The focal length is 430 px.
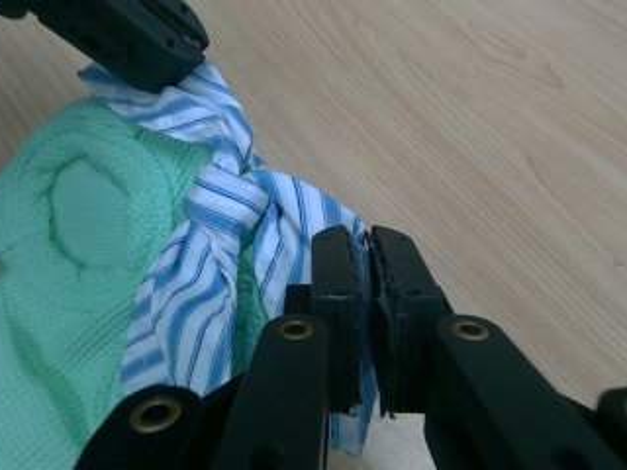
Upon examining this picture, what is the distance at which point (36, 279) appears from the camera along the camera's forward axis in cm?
15.3

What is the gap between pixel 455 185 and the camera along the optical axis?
0.603ft

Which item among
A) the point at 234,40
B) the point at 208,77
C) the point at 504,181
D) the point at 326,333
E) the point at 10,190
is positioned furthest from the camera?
the point at 234,40

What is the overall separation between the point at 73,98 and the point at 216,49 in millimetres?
72

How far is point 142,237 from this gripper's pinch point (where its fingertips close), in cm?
7.6

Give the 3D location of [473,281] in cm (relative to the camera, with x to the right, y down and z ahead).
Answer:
(6.2, 1.8, 16.5)

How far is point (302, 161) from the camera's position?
18.7 centimetres

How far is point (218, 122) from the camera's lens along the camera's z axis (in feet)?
0.393

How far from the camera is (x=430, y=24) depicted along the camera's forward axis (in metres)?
0.227

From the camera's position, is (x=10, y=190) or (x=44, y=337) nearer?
(x=44, y=337)

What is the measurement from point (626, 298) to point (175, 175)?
0.176 m

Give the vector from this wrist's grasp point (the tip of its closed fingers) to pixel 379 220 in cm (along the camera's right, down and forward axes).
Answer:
(1.6, -1.2, 6.4)

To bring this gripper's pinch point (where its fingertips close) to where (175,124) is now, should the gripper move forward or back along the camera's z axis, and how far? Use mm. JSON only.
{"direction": "forward", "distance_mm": 22}

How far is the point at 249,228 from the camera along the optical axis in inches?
3.90

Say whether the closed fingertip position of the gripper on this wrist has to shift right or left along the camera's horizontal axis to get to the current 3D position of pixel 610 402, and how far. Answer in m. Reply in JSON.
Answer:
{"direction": "right", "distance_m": 0.028}

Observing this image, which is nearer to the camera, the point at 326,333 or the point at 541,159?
the point at 326,333

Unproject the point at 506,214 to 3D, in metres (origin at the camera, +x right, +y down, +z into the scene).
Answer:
(0.082, -0.009, 0.178)

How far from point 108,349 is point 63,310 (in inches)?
0.98

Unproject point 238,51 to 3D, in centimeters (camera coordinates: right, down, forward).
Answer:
(-3.8, -9.3, 21.5)

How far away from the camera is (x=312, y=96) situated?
204 mm

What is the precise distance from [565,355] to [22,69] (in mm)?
270

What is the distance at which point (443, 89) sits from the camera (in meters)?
0.207

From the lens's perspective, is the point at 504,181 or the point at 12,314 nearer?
the point at 12,314

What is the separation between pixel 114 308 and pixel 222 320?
0.066m

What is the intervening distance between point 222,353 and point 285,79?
0.153 m

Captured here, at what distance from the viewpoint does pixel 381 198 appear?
0.590 ft

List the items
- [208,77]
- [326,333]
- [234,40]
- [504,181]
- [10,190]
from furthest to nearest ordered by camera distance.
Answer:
1. [234,40]
2. [504,181]
3. [10,190]
4. [208,77]
5. [326,333]
